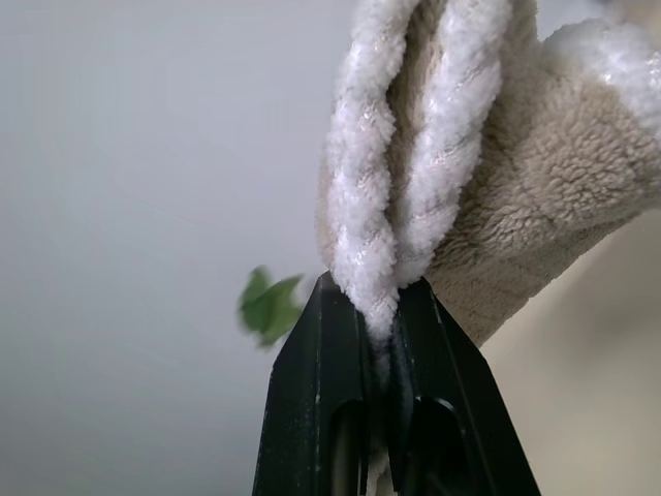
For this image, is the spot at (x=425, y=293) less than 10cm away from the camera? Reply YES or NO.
YES.
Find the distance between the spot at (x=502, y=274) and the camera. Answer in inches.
4in.
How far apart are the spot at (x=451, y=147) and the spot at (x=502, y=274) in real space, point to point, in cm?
4cm.
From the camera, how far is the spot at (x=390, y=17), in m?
0.06m.
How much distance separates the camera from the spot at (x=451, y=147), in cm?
6cm.
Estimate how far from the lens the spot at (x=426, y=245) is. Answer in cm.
7cm.
